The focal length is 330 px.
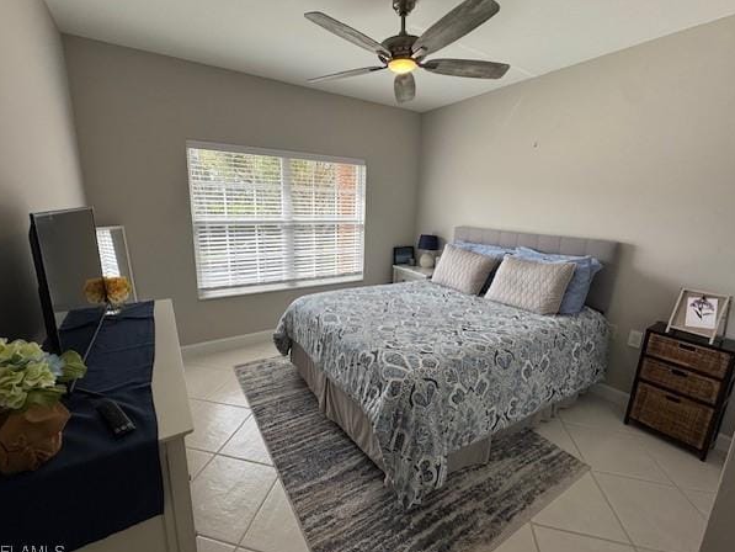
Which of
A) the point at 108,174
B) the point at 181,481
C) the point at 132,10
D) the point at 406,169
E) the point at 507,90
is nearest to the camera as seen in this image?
the point at 181,481

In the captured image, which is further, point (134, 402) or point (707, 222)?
point (707, 222)

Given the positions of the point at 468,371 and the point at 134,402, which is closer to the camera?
the point at 134,402

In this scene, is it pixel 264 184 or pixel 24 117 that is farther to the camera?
pixel 264 184

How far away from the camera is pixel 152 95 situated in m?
2.61

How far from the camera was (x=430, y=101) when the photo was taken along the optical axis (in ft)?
12.1

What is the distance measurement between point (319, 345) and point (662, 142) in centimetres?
274

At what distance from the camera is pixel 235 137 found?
2.99 metres

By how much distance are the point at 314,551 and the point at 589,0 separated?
313cm

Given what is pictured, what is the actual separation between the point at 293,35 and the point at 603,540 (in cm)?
338

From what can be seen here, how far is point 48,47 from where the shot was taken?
1951 mm

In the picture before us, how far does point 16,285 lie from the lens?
1.30 m

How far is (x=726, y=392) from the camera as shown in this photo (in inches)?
76.5

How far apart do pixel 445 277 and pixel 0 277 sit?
289 centimetres

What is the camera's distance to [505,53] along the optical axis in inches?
97.9

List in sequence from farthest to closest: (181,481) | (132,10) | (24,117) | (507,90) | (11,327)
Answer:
(507,90), (132,10), (24,117), (11,327), (181,481)

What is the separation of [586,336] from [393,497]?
1715 mm

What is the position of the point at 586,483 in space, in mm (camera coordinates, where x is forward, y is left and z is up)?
(1845, -1215, -1151)

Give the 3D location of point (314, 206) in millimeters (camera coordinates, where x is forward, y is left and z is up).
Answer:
(3615, 590, 772)

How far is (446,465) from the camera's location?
1.65 m

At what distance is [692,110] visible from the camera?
214 cm

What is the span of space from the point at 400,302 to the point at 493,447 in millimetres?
1151

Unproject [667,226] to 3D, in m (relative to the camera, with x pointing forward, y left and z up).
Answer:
(2.31, -2.09, 0.35)
